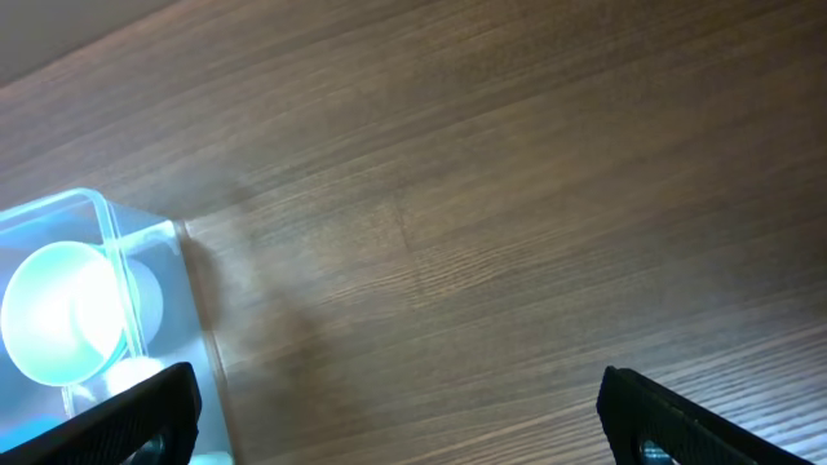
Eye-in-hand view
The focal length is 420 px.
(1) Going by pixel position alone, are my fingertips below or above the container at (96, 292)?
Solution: Below
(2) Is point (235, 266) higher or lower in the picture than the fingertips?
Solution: Higher
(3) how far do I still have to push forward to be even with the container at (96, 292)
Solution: 10 in
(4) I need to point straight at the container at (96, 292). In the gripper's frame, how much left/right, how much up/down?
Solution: Left: 12 in, then down: 6 in
